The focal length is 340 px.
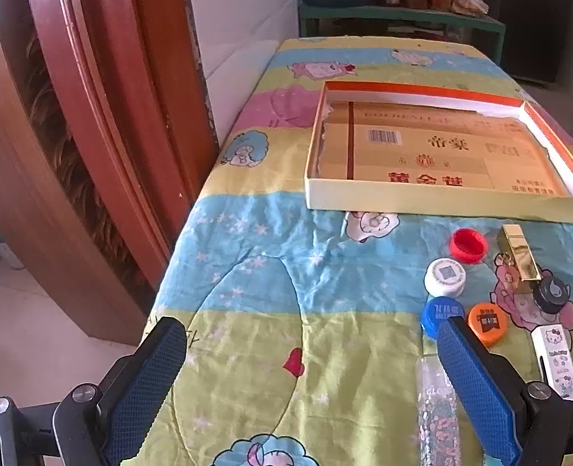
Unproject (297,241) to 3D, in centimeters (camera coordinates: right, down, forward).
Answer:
(0.9, 0.7, 27.3)

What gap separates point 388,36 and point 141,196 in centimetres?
184.9

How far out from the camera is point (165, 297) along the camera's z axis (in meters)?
0.25

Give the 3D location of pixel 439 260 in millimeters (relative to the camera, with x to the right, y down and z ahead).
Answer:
(112, 21, 234)

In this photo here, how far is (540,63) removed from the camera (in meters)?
1.67

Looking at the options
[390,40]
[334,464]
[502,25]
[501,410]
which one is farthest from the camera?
[502,25]

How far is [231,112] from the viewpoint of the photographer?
45.8 cm

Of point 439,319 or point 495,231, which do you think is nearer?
point 439,319

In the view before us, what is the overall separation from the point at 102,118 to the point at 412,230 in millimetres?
310

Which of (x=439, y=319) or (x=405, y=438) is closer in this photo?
(x=405, y=438)

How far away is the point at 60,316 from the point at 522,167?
1.18m

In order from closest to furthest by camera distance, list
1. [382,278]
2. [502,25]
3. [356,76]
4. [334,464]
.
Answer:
[334,464]
[382,278]
[356,76]
[502,25]

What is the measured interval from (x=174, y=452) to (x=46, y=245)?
50.6 centimetres

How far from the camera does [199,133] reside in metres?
0.37

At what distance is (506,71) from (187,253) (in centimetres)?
244.1

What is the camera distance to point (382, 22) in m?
1.65

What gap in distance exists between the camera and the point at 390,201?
10.92 inches

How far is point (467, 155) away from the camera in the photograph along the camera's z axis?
331mm

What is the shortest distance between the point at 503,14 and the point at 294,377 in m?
2.38

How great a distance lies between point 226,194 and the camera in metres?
0.33

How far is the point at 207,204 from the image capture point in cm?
32.0

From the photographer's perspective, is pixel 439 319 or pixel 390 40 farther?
pixel 390 40

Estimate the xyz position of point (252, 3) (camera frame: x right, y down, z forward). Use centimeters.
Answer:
(-6.9, -40.9, 51.1)
